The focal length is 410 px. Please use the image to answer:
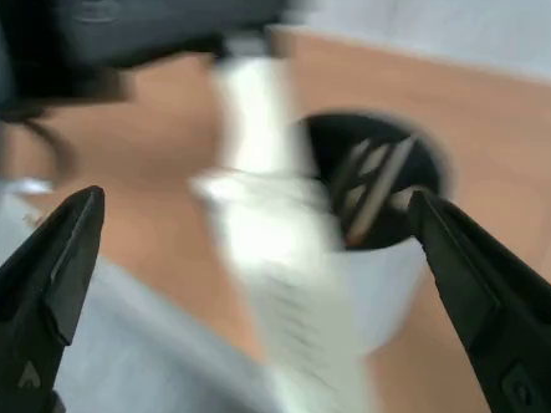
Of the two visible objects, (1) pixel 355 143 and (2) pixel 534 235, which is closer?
(1) pixel 355 143

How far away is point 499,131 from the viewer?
633 millimetres

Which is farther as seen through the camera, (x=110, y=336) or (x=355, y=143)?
(x=110, y=336)

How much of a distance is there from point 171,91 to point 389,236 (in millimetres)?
643

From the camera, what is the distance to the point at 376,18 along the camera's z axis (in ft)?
2.320

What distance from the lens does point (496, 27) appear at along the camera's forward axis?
0.622 m

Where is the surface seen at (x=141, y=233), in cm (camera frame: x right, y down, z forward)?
(-18.9, 3.8, 55.2)

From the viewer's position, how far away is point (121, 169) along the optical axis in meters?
0.649

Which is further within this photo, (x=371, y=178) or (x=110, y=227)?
(x=110, y=227)

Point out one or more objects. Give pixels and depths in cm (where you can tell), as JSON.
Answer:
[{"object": "blurred knife", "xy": [295, 312]}, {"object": "holder", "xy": [392, 286], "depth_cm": 30.6}]

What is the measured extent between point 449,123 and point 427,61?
0.427ft

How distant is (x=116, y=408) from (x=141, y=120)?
0.947 metres

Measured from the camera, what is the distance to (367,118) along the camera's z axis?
1.117 ft

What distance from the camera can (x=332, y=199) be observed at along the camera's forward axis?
31.2cm

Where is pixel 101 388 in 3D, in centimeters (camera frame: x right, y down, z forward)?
(-56.2, 59.0, 124.4)

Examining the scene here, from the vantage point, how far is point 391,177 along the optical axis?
31.4 centimetres

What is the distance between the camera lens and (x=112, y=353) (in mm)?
1303
